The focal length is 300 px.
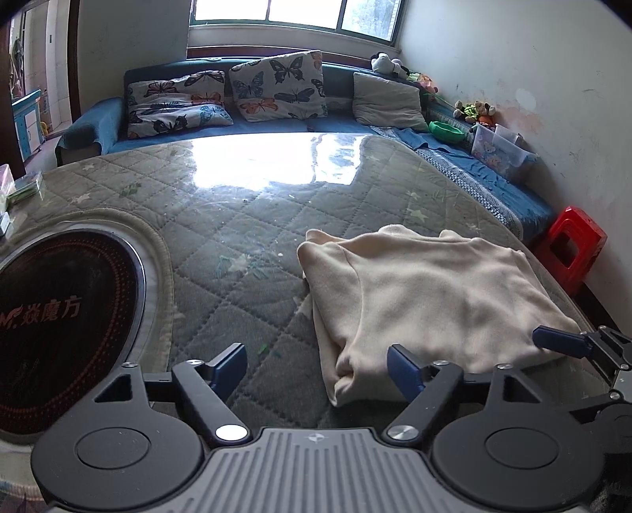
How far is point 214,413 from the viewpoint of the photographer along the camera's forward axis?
0.069 m

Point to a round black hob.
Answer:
(59,315)

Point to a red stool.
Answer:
(572, 248)

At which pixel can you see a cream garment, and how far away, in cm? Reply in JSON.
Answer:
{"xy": [431, 291], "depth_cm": 22.6}

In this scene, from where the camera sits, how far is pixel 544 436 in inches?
1.81

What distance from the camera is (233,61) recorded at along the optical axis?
4.727 ft

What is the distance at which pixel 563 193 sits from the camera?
4.479ft

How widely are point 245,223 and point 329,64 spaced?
82.77 inches

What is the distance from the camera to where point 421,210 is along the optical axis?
368 mm

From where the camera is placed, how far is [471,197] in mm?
442

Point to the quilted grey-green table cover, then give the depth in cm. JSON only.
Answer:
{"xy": [237, 244], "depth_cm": 26.7}

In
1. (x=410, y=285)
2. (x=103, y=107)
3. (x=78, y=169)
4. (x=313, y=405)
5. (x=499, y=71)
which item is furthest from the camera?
(x=499, y=71)

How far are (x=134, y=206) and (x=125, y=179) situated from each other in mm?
85

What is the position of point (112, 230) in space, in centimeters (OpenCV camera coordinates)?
(-22.1, -5.0, 25.7)

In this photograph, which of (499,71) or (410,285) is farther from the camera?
(499,71)

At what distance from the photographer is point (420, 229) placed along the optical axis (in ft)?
1.095

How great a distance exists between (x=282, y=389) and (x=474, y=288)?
18.8 centimetres

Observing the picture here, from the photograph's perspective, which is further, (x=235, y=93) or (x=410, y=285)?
(x=235, y=93)

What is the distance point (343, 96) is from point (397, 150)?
66.45 inches

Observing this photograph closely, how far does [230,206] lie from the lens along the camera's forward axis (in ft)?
1.006

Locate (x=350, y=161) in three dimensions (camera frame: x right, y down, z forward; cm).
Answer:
(5.3, -18.6, 44.4)
